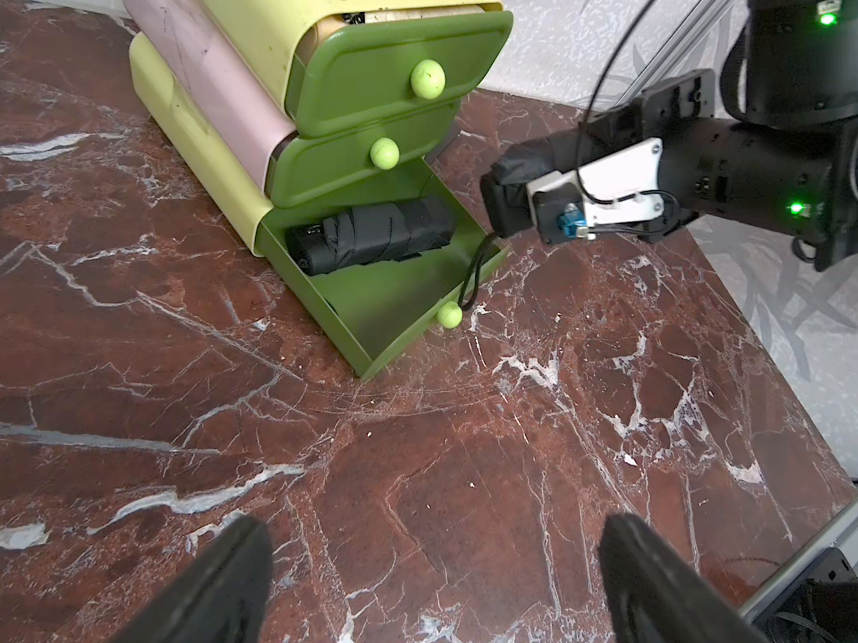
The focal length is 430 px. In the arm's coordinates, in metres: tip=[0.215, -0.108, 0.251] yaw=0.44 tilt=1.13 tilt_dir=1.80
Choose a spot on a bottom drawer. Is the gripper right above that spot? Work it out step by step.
Bottom drawer: pixel (375, 305)
Where the gripper would land: (279, 591)
Error right in the picture ≈ 0.045 m
Error up in the picture ≈ 0.215 m
Picture right, in the arm's axes = (cos(yaw), sin(yaw)) = (cos(0.44), sin(0.44)) = (0.905, 0.426)
Picture up, in the arm's axes = (-sin(yaw), cos(yaw)) = (-0.426, 0.905)
Move = error right × picture right + error up × picture up = 0.045 × (0.905, 0.426) + 0.215 × (-0.426, 0.905) = (-0.051, 0.214) m
Goal = tip + move = (0.215, -0.108) + (-0.051, 0.214) = (0.164, 0.106) m
Length of the move = √((-0.051)² + 0.214²) = 0.220 m
Lined up (within 0.02 m)? 0.220 ≥ 0.02, so no
